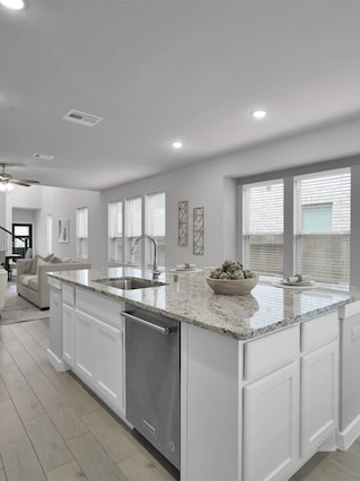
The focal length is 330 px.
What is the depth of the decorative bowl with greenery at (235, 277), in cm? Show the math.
Edge pixels: (206, 278), (258, 278)
Actual size ≈ 32.9 cm
Size in pixels = 258 − 206 = 52 px
Depth = focal length × actual size / size in pixels = 330 × 32.9 / 52 = 208.8 cm
